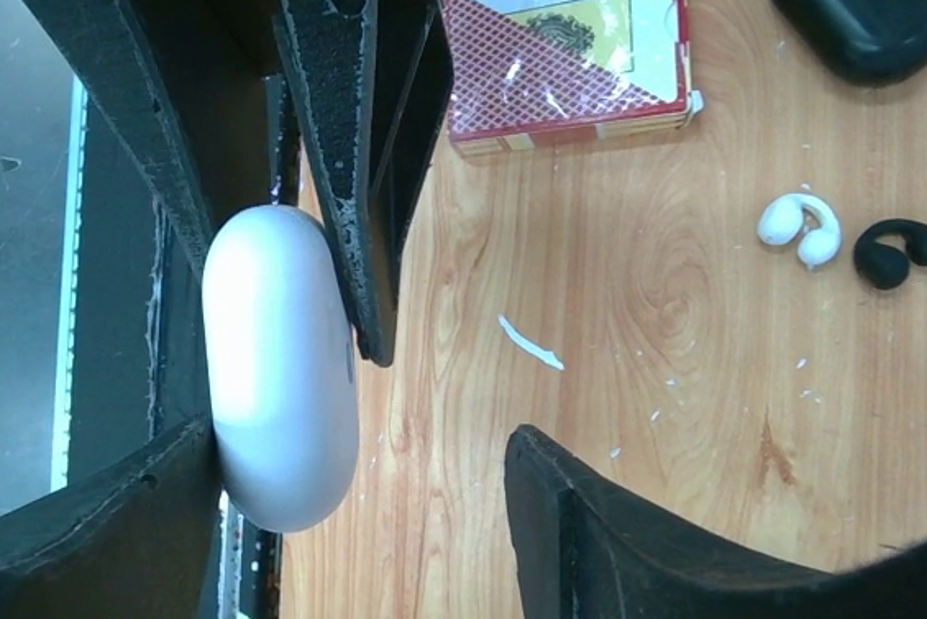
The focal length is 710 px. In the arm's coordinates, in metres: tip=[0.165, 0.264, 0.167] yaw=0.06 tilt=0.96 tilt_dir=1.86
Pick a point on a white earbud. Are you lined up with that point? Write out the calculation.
White earbud: pixel (794, 224)
Spot straight below the gripper: (361, 434)
Offset right in the picture ≈ 0.112 m
Offset up in the picture ≈ 0.066 m
Picture right, in the arm's axes = (cos(yaw), sin(yaw)) = (cos(0.06), sin(0.06)) = (0.998, 0.060)
Picture up, in the arm's axes = (-sin(yaw), cos(yaw)) = (-0.060, 0.998)
Move = offset right · picture right + offset up · picture up = 0.112 · (0.998, 0.060) + 0.066 · (-0.060, 0.998) = (0.108, 0.073) m
Target = tip + move = (0.165, 0.264) + (0.108, 0.073) = (0.273, 0.337) m
Length of the move = √(0.108² + 0.073²) = 0.130 m
Lined up (within 0.02 m)? 0.130 ≥ 0.02, so no
